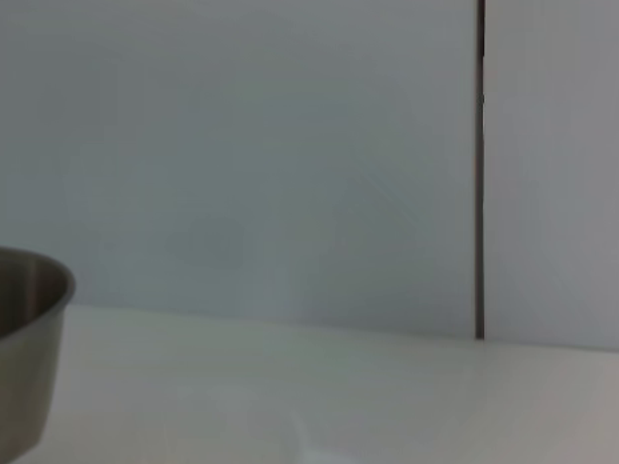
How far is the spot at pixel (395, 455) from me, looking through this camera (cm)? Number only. 36.6
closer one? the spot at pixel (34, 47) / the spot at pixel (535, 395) spot at pixel (535, 395)
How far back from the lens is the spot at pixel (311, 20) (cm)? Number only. 48.0
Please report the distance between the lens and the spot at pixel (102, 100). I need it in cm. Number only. 54.5
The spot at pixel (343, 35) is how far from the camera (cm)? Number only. 47.5
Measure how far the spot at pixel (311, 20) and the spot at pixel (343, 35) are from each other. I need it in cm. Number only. 2.2
